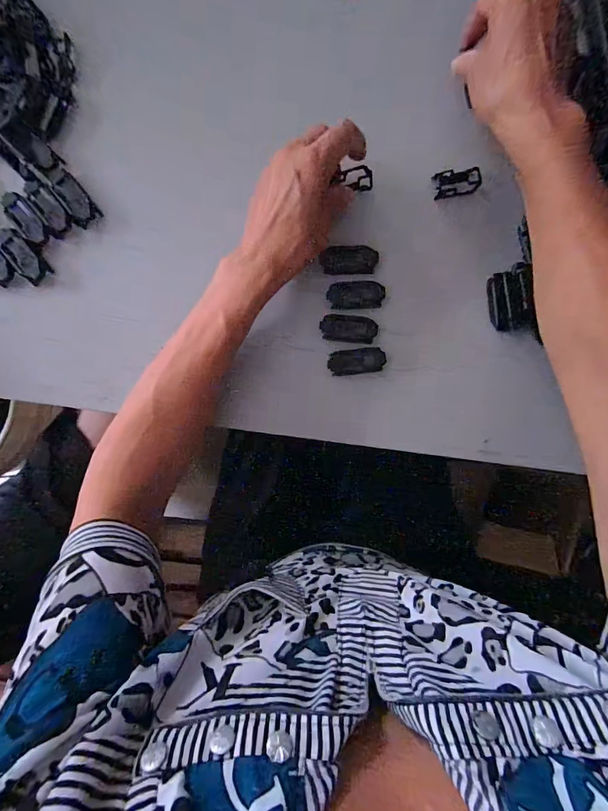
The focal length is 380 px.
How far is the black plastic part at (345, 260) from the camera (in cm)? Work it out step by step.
Edge pixels: (319, 260), (379, 260)
Actual size ≈ 5.2 cm
Apparent size = 379 − 319 = 60 px
Depth = focal length × actual size ÷ apparent size = 380 × 5.2 ÷ 60 = 32.9 cm
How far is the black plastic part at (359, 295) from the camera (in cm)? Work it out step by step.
Edge pixels: (326, 296), (385, 294)
Actual size ≈ 5.3 cm
Apparent size = √((385 − 326)² + (296 − 294)²) = 59 px
Depth = focal length × actual size ÷ apparent size = 380 × 5.3 ÷ 59 = 34.1 cm
